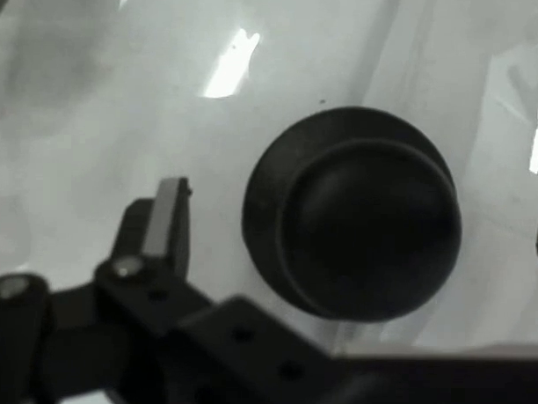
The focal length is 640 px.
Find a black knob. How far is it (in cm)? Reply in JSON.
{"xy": [373, 233], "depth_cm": 17.3}
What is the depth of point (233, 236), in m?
0.209
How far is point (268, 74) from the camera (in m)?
0.207
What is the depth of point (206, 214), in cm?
20.9
